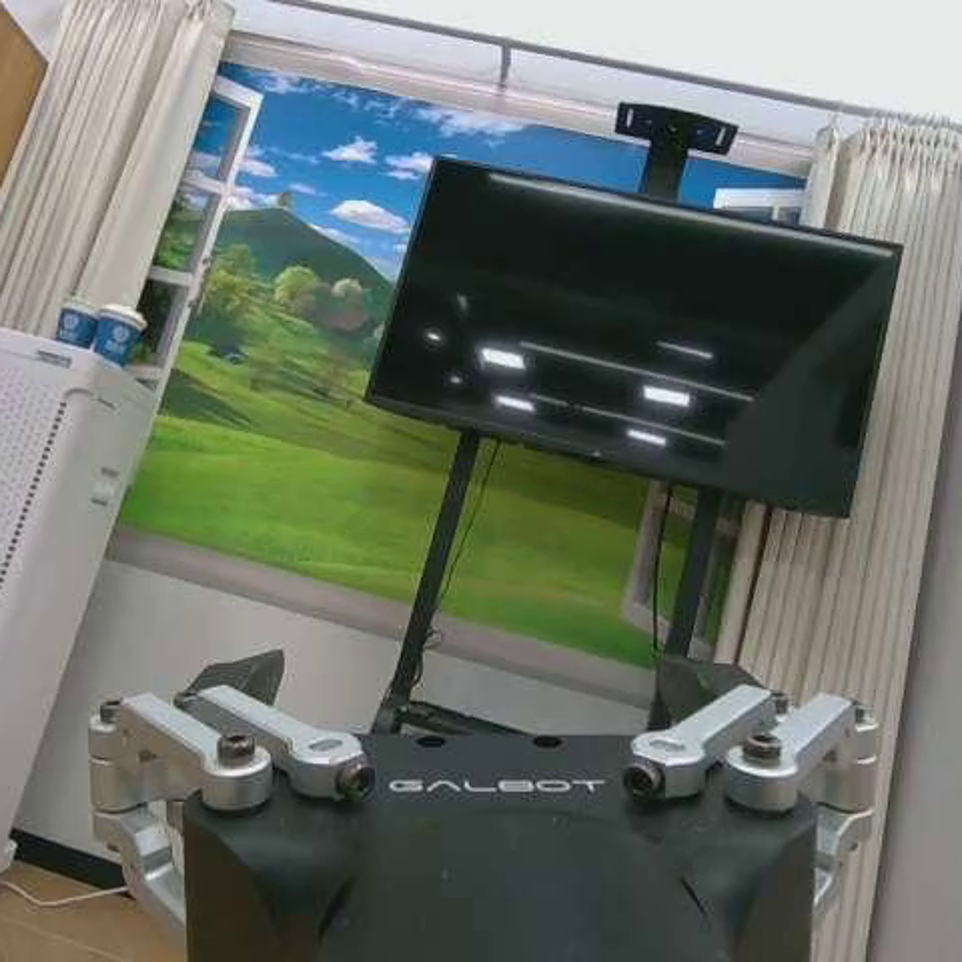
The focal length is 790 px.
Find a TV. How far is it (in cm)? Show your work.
Location: (632, 331)
Edges: (397, 289), (873, 383)
Size in pixels = sqrt((873 - 397)^2 + (383 - 289)^2) = 485 px
Physical size ≈ 93.7 cm
Distance from the camera = focal length * physical size / size in pixels = 790 * 93.7 / 485 = 152.6 cm
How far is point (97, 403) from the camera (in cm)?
141.7
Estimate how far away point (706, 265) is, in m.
1.549
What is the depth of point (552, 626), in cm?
171.1
